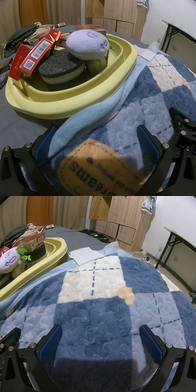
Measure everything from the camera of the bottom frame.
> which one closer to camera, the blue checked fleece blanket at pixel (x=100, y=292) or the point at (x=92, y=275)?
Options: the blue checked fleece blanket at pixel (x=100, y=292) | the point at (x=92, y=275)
the blue checked fleece blanket at pixel (x=100, y=292)
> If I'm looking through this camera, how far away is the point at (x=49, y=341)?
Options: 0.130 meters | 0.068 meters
0.068 meters
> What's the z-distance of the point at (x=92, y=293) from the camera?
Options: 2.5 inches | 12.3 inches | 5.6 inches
5.6 inches
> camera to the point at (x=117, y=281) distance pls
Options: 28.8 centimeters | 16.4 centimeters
16.4 centimeters
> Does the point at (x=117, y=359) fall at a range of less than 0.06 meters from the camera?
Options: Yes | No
No
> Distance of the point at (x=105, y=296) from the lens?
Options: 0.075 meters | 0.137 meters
0.137 meters
